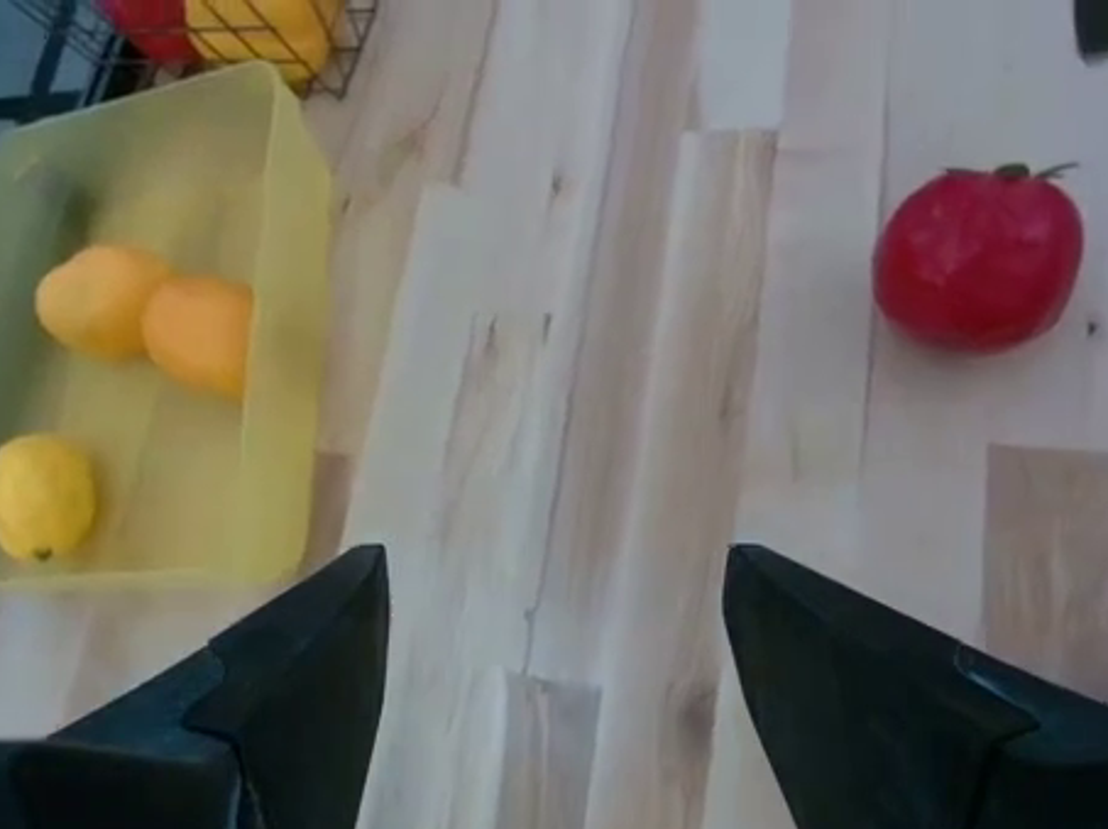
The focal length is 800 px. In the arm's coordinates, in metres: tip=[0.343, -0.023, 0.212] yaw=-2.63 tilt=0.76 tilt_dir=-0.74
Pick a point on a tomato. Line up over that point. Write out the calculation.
Tomato: pixel (979, 248)
Spot straight below the gripper: (674, 694)
Gap right in the image: about 0.115 m
Gap up in the image: about 0.134 m
Image right, in the arm's axes = (cos(yaw), sin(yaw)) = (cos(-2.63), sin(-2.63)) = (-0.872, -0.490)
Image up, in the arm's axes = (-sin(yaw), cos(yaw)) = (0.490, -0.872)
Move = gap right * image right + gap up * image up = 0.115 * (-0.872, -0.490) + 0.134 * (0.490, -0.872) = (-0.035, -0.173) m
Goal = tip + move = (0.343, -0.023) + (-0.035, -0.173) = (0.308, -0.196) m
Length of the move = sqrt((-0.035)^2 + (-0.173)^2) = 0.177 m
Lined up before the move (within 0.02 m)? 0.177 >= 0.02, so no
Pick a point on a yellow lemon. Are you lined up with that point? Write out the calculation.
Yellow lemon: pixel (40, 485)
Spot straight below the gripper: (674, 694)
Gap right in the image: about -0.295 m
Gap up in the image: about 0.101 m
Image right, in the arm's axes = (cos(yaw), sin(yaw)) = (cos(-2.63), sin(-2.63)) = (-0.872, -0.490)
Image up, in the arm's axes = (-sin(yaw), cos(yaw)) = (0.490, -0.872)
Move = gap right * image right + gap up * image up = -0.295 * (-0.872, -0.490) + 0.101 * (0.490, -0.872) = (0.307, 0.056) m
Goal = tip + move = (0.343, -0.023) + (0.307, 0.056) = (0.650, 0.033) m
Length of the move = sqrt(0.307^2 + 0.056^2) = 0.312 m
Lined up (within 0.02 m)? 0.312 >= 0.02, so no
